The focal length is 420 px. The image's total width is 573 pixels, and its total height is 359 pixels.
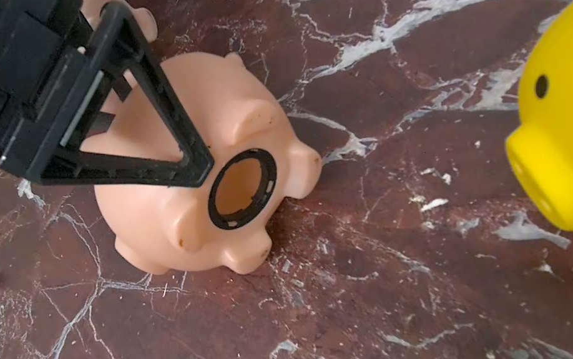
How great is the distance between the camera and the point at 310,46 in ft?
1.046

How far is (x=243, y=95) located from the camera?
209mm

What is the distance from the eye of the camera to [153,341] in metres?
0.267

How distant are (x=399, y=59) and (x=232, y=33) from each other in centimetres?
14.3

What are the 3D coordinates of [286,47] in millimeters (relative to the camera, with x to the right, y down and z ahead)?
(-4, -90, 328)

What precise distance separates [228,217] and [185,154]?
52 mm

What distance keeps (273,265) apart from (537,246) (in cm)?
12.4

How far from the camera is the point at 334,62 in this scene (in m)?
0.304

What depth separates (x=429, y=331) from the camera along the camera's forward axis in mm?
215

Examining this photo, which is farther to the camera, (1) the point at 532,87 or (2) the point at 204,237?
(2) the point at 204,237

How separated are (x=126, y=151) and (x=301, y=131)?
129 millimetres

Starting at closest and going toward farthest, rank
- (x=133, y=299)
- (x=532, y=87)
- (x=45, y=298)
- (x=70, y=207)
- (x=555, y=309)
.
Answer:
(x=532, y=87) → (x=555, y=309) → (x=133, y=299) → (x=45, y=298) → (x=70, y=207)

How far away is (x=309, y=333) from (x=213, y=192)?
90 mm

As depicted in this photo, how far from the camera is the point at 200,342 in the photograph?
0.832ft

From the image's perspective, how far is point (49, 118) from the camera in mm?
131

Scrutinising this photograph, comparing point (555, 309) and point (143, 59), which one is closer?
point (143, 59)

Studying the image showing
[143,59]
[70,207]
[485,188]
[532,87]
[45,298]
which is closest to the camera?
[143,59]

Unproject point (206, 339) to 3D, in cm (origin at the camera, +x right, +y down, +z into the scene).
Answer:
(-5.1, 9.3, 25.3)

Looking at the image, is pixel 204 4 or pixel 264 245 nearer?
pixel 264 245

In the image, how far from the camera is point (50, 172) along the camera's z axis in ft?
0.455

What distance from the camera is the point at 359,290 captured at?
0.767ft

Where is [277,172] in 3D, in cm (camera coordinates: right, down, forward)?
(-0.7, -0.3, 22.6)

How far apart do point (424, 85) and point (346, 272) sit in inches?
4.34
